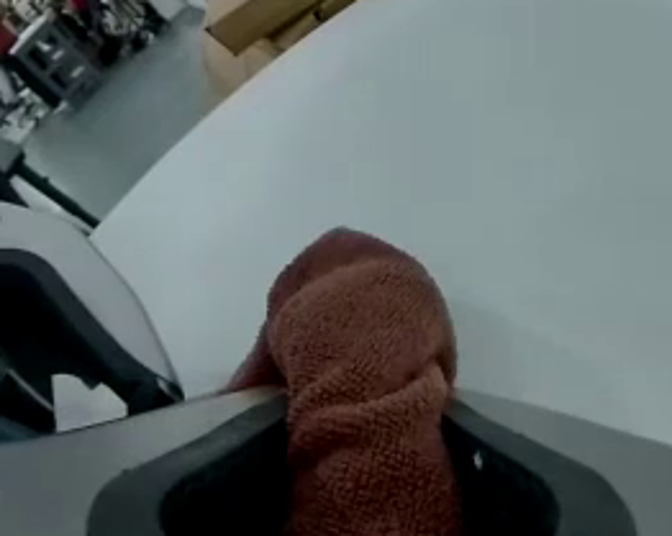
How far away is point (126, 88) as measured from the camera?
2430 mm

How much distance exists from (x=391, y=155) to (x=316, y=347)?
148 millimetres

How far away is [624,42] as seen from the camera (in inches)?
6.75

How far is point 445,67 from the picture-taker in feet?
0.74

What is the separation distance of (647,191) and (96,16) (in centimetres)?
376.2

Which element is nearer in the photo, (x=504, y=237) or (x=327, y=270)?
(x=327, y=270)

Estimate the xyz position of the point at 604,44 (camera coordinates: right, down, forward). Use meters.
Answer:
(0.162, -0.130, 0.177)

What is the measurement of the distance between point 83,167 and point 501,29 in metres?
2.64

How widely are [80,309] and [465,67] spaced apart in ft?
0.79

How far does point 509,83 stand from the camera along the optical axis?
197 millimetres

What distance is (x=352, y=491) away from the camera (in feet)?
0.25

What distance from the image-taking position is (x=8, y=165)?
736 mm

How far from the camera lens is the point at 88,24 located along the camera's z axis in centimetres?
261.9

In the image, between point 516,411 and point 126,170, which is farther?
point 126,170

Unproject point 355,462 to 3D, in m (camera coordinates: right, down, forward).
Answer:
(0.004, 0.040, 0.078)

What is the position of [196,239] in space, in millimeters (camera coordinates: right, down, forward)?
(-96, -18, 260)

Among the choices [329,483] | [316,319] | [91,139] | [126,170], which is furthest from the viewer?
[91,139]

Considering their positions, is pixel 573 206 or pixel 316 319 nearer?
pixel 316 319

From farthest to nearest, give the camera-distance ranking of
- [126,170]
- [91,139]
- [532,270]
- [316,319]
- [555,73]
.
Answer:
[91,139]
[126,170]
[555,73]
[532,270]
[316,319]

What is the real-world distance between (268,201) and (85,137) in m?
2.89

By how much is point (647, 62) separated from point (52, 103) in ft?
13.82

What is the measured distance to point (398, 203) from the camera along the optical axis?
0.20 meters

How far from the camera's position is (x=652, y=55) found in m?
0.16
